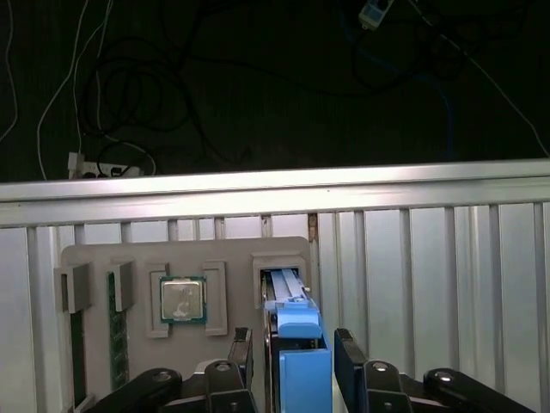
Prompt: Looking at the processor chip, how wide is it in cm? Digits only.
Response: 3.5

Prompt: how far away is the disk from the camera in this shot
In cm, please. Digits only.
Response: 13.2

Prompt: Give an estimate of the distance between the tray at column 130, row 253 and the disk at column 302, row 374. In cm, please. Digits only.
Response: 19.9

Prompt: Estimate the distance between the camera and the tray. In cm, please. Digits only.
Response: 27.9

